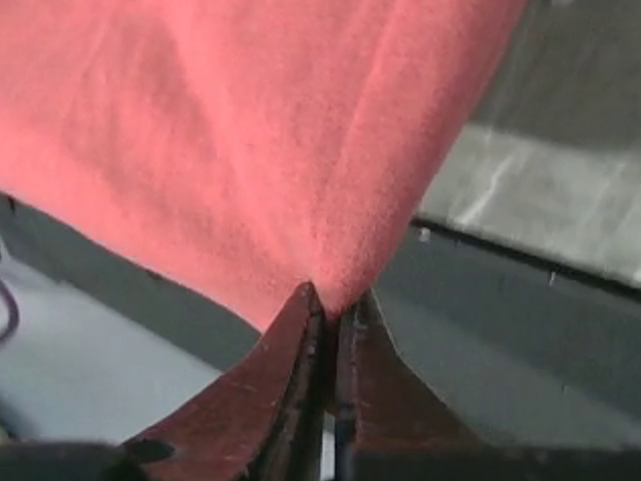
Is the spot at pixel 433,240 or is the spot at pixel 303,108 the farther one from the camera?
spot at pixel 433,240
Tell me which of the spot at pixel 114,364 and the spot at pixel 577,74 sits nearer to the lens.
spot at pixel 577,74
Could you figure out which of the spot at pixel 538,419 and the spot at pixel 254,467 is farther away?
spot at pixel 538,419
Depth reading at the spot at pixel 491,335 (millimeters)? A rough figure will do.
237
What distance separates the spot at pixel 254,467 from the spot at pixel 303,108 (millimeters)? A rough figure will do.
110
